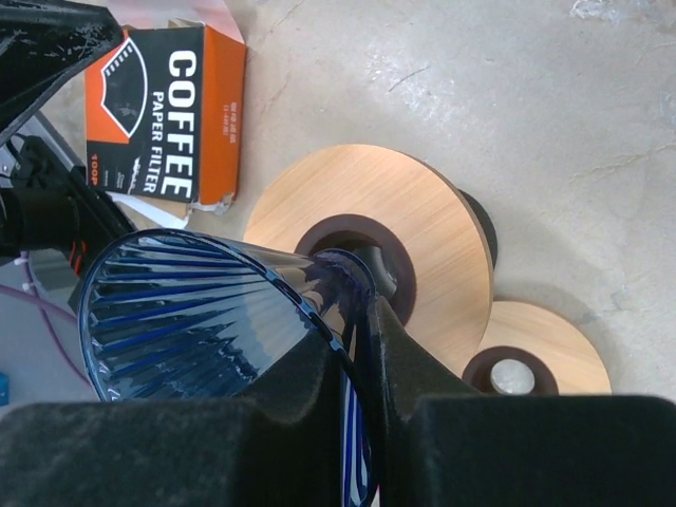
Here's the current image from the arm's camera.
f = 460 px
I want the one farther from the camera, the point at (231,439) or the point at (146,97).
the point at (146,97)

How far off is the point at (279,126) from whoever took this picture? Round it.
about 38 cm

How far is the point at (396,387) from where the picture was taken? Round it.
about 8 cm

Find the real distance, not the image one, between the point at (231,439) and the point at (146,97). Round it.
about 39 cm

How far from the point at (436,22) is the point at (147,195)? Round it.
about 26 cm

Find which of the point at (147,195) and the point at (575,333) lies farther from the camera.
the point at (147,195)

